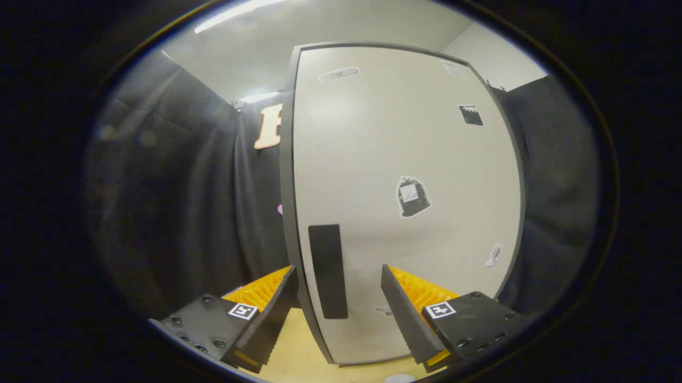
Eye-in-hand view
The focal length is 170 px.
Tell me the distance from the camera to the point at (338,129).
7.5in.
I'm checking: the point at (365,140) further than 10in from the camera?
No
I want to know how far the point at (356,184) is from the camera.
That's 7.4in.
